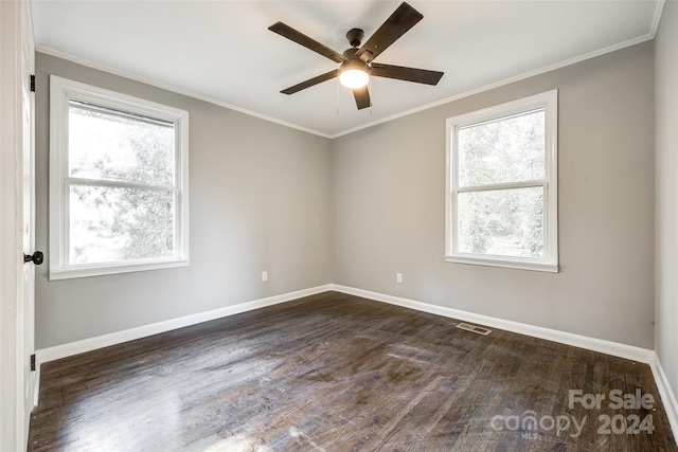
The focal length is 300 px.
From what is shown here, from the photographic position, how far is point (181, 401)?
1921 mm

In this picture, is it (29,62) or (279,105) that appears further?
(279,105)

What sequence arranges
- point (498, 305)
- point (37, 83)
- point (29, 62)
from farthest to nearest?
point (498, 305) > point (37, 83) > point (29, 62)

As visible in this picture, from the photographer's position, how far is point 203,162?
11.2 feet

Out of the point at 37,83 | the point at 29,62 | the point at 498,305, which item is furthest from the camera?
the point at 498,305

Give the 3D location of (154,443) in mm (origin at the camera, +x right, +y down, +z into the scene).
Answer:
(-975, 1145, 1560)

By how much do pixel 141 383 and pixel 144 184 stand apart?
187 centimetres

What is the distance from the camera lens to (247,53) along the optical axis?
255cm

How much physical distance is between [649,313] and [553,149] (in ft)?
5.08

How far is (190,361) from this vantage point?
2.46 m

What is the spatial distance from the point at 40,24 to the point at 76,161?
1026 mm

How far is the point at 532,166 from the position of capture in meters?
2.97

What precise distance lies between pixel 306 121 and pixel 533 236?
315 centimetres

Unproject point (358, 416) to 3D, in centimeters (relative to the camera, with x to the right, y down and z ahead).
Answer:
(12, 114, 176)

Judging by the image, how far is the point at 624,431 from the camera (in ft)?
5.39

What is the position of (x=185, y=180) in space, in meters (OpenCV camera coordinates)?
(-1.69, -0.50, 3.26)

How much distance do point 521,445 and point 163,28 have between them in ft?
11.6

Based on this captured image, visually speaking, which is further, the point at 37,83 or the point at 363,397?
the point at 37,83

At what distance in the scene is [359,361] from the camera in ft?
8.08

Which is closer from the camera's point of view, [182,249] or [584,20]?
[584,20]

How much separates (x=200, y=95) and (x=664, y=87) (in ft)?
13.3

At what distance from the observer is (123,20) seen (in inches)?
84.3

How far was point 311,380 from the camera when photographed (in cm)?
217
